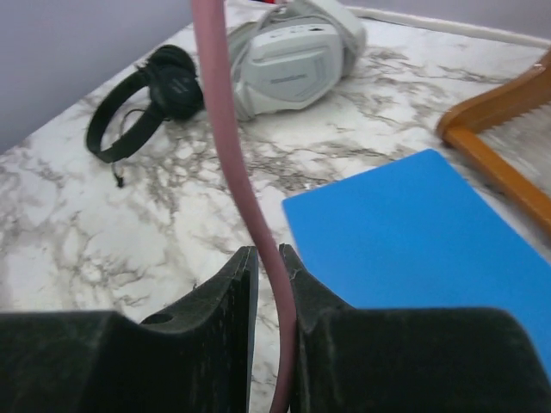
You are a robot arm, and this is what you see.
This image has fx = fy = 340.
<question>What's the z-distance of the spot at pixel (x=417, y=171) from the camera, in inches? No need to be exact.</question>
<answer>13 inches</answer>
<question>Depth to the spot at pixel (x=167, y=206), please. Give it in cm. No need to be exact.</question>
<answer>37 centimeters</answer>
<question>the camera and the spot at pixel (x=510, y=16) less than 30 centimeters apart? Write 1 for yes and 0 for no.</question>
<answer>0</answer>
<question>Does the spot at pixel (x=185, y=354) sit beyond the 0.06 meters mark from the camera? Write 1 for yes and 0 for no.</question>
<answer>0</answer>
